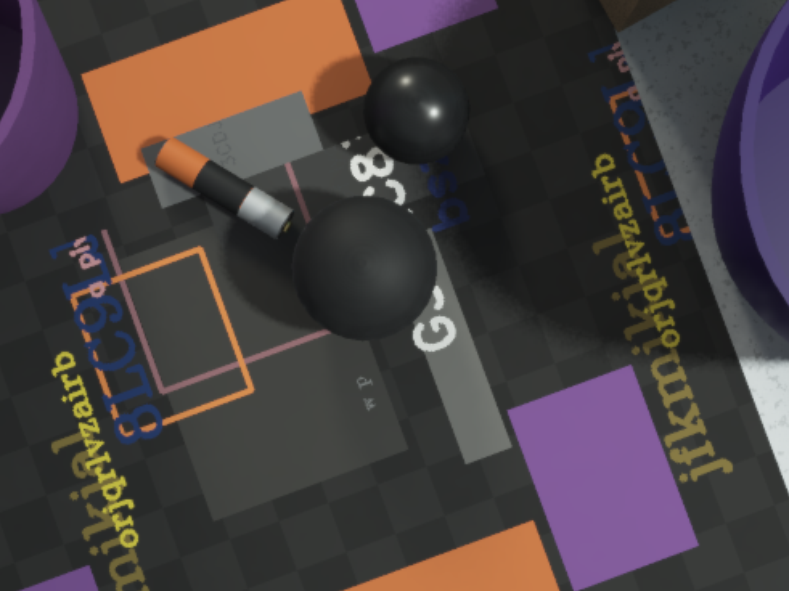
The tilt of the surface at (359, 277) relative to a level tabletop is 10°.
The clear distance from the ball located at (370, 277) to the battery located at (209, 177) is 1 cm.
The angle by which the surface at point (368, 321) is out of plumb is 38°.
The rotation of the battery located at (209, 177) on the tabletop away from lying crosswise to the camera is 31°.
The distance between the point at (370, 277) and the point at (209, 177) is 7 cm.
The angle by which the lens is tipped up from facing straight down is 3°.
